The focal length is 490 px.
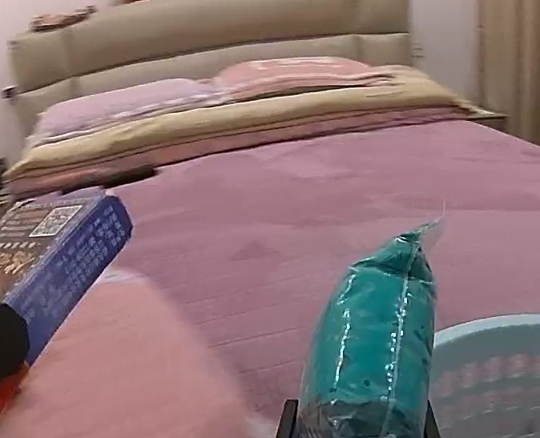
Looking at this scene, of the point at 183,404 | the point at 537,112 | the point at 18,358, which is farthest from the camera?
the point at 537,112

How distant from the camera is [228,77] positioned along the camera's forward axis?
73.30 inches

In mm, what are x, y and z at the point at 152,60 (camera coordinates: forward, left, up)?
(2130, 547, 724)

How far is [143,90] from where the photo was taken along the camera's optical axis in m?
1.829

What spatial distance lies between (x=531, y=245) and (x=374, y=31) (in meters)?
1.820

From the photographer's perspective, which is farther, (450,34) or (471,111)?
(450,34)

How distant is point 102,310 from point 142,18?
203.0 centimetres

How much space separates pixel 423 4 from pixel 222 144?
5.144 ft

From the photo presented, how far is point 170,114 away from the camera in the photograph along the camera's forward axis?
1715mm

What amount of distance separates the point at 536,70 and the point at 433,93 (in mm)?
676

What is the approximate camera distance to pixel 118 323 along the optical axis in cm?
34.2

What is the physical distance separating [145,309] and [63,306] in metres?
0.238

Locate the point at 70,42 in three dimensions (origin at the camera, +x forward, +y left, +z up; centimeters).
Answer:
(202.3, 92.5, 82.0)

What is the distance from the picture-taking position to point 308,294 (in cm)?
73.7

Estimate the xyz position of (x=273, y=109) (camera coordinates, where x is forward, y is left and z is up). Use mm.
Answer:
(1724, -4, 388)

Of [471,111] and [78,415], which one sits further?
[471,111]

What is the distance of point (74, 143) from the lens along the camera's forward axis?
5.335 ft

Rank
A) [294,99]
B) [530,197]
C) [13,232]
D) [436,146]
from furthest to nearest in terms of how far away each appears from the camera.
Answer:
[294,99]
[436,146]
[530,197]
[13,232]

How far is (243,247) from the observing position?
92.8 centimetres

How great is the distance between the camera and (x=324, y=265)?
819mm

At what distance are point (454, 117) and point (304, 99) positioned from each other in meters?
0.614

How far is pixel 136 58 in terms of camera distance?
2111 mm

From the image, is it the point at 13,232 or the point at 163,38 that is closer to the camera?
the point at 13,232
